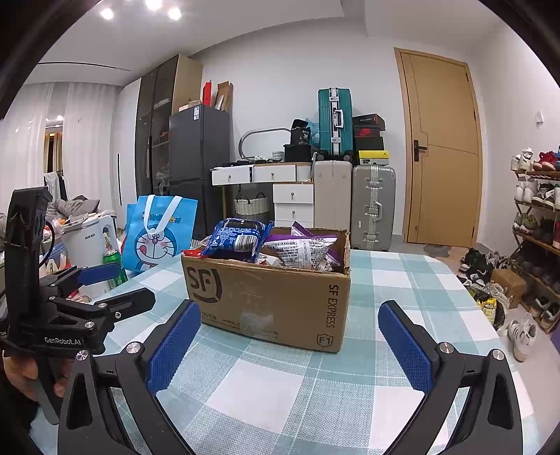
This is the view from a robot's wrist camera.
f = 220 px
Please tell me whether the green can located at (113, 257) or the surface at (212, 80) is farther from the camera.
Checking the green can located at (113, 257) against the surface at (212, 80), the farther from the camera turns out to be the surface at (212, 80).

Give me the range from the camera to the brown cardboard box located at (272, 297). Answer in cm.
In this image, the depth of the brown cardboard box located at (272, 297) is roughly 22.3 centimetres.

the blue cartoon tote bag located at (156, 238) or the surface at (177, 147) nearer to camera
Between the blue cartoon tote bag located at (156, 238) and the surface at (177, 147), the one that comes first in depth is the blue cartoon tote bag located at (156, 238).

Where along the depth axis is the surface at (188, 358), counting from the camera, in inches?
The camera sees the surface at (188, 358) at a depth of 8.4 inches.

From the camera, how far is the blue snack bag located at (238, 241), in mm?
In this image, the depth of the blue snack bag located at (238, 241) is roughly 244 millimetres.

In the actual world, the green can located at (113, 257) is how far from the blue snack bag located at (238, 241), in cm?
The actual distance between the green can located at (113, 257) and the blue snack bag located at (238, 241) is close to 53.4 centimetres.

